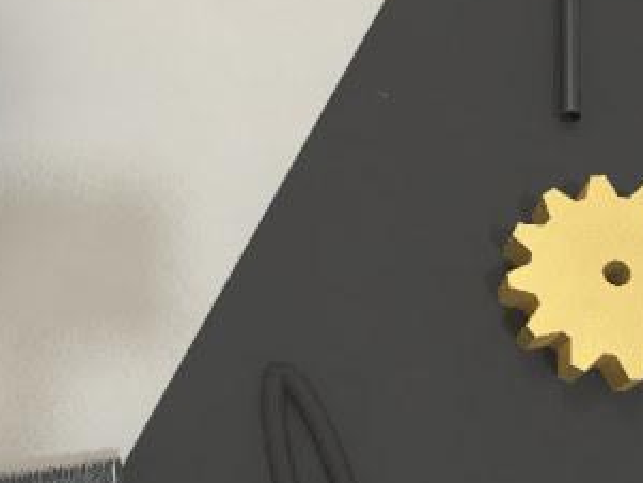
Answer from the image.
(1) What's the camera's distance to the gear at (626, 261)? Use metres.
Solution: 0.190 metres
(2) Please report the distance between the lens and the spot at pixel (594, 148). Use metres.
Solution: 0.216 metres
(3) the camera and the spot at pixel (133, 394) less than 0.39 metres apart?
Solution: yes
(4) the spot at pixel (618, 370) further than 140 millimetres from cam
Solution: yes
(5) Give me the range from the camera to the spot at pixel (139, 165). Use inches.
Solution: 8.5 inches
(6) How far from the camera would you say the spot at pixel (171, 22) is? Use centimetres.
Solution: 23.5 centimetres
